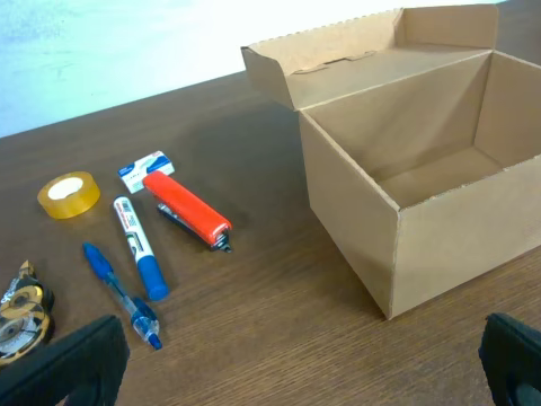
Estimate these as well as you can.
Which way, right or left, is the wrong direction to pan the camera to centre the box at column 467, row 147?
left

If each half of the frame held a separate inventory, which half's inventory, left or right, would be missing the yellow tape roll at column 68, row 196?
right

